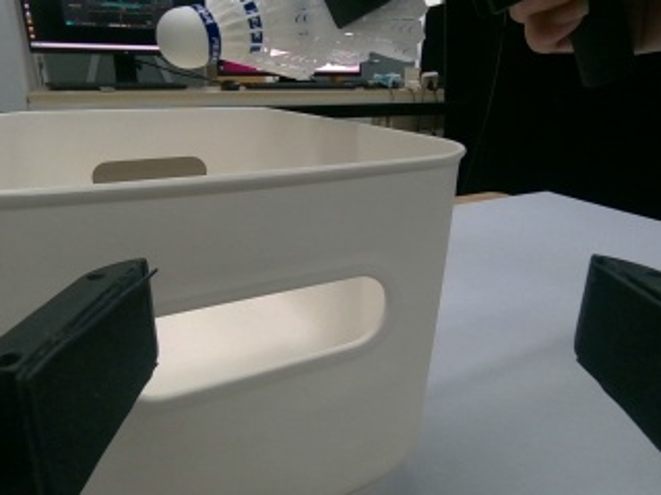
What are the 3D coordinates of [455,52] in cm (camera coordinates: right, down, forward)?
(42.5, -66.4, 153.1)

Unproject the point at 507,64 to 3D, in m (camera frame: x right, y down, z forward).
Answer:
(0.561, -0.581, 1.433)

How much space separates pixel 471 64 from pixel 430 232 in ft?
5.04

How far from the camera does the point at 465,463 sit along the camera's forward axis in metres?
0.21

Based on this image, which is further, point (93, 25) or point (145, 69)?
point (145, 69)

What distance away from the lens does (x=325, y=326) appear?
29.7 centimetres

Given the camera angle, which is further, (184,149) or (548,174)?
(548,174)

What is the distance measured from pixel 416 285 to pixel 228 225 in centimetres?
7.5

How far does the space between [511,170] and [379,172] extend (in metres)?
1.50

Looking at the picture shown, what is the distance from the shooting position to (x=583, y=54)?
22.1 cm

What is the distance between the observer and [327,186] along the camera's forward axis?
0.419 ft

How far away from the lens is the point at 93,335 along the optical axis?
2.56 inches

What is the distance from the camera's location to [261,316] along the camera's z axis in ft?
1.08

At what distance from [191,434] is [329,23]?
0.19 metres

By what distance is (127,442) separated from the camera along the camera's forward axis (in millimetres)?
126

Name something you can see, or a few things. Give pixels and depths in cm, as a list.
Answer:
- shuttlecock (279,36): 21.8 cm

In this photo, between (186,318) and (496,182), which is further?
(496,182)

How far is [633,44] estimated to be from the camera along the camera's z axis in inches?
8.59
